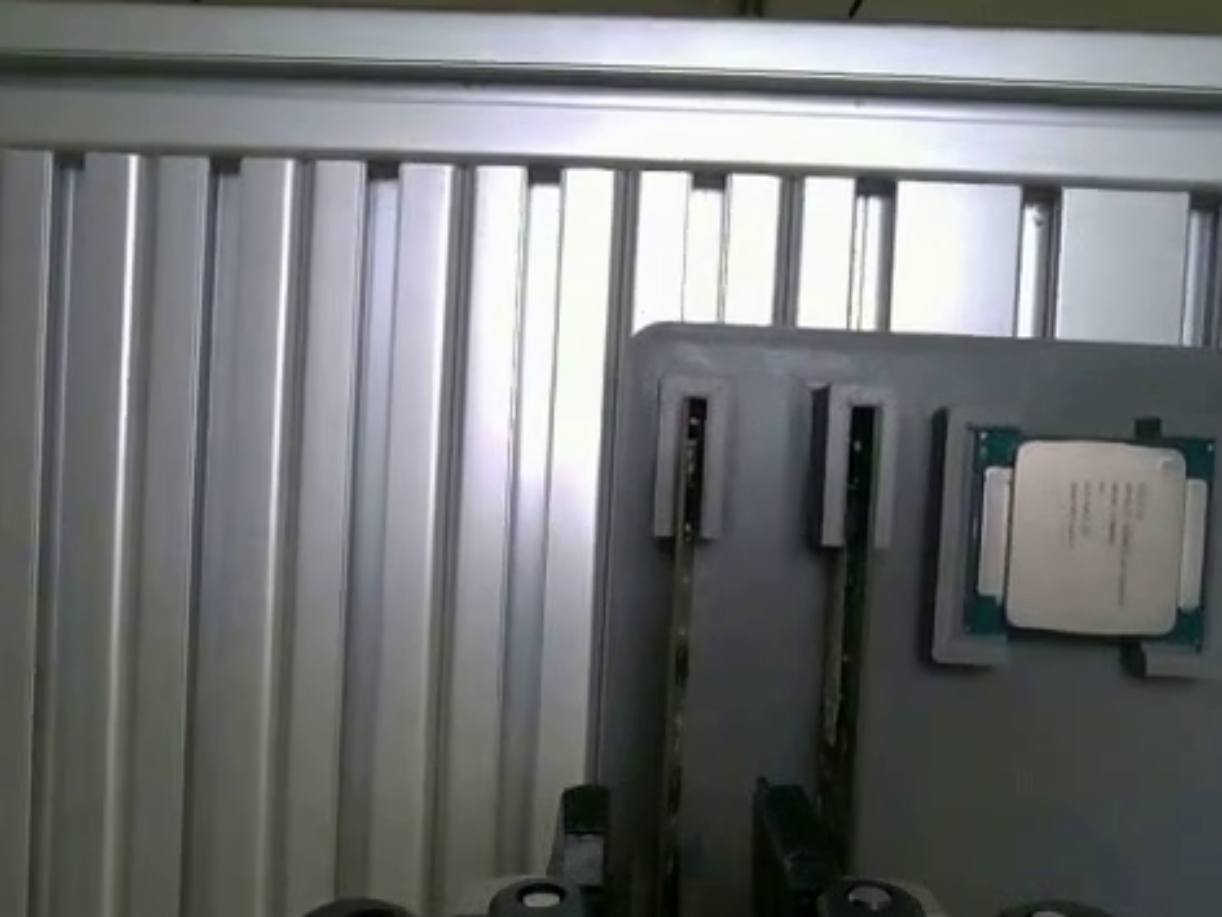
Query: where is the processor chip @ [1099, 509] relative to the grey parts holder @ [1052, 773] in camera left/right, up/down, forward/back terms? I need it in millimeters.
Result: right 3, then up 62, then back 15
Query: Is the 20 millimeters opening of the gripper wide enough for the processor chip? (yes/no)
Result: No
